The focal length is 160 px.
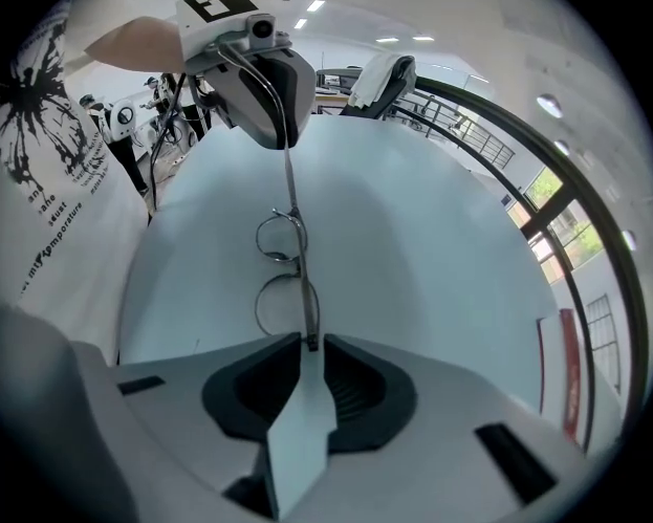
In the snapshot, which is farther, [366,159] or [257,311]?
[366,159]

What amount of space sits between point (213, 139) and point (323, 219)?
41.6 cm

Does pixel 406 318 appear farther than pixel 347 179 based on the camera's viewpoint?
No

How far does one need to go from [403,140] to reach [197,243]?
0.60 meters

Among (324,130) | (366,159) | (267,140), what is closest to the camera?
(267,140)

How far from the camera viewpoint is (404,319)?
0.464 feet

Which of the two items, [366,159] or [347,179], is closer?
[347,179]

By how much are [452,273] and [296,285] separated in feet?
0.63

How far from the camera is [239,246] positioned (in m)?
0.16

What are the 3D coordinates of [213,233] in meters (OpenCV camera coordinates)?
(-0.134, -0.034, 0.160)

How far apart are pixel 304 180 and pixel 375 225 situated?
12.9 centimetres

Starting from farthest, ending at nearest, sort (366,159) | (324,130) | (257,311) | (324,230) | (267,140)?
(324,130), (366,159), (324,230), (257,311), (267,140)

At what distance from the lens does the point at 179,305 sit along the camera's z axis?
0.12m

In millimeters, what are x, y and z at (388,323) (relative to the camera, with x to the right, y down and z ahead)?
(58, 58, 138)

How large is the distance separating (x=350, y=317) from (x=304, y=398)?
0.08m

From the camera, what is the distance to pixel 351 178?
0.24 m

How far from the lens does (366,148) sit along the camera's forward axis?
0.33 meters

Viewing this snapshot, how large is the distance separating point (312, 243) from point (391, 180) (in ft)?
0.67

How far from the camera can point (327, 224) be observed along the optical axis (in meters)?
0.19

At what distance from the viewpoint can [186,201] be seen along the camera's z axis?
0.18 metres

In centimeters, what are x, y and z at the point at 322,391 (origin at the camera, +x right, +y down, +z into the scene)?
(-0.2, 10.3, 10.5)

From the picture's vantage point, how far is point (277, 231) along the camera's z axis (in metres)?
0.17

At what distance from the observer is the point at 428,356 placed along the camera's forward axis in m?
0.12
